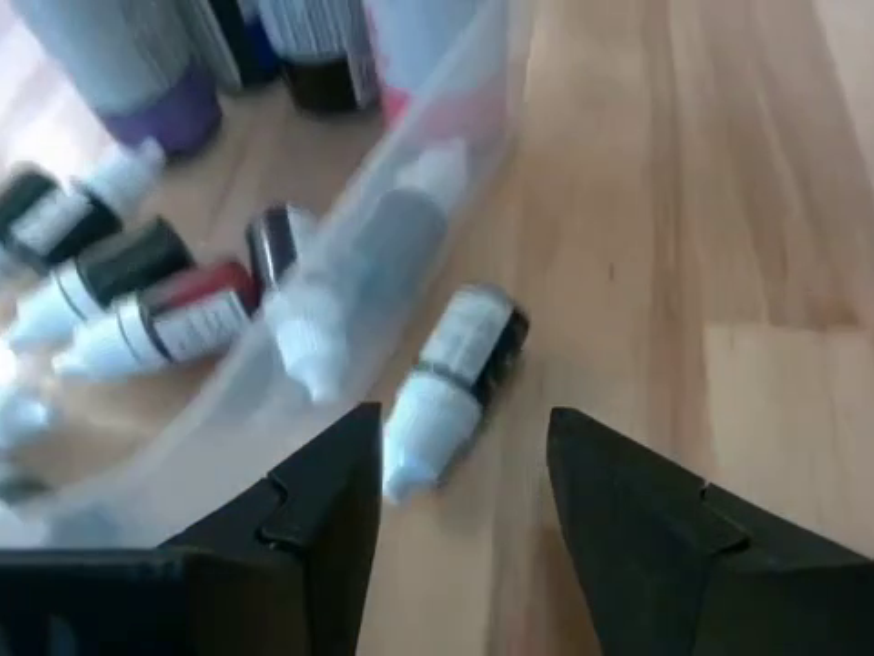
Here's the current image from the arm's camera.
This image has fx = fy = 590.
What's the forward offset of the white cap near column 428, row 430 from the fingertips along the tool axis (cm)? 1.4 centimeters
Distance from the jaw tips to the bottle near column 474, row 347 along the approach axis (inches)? 1.1 inches
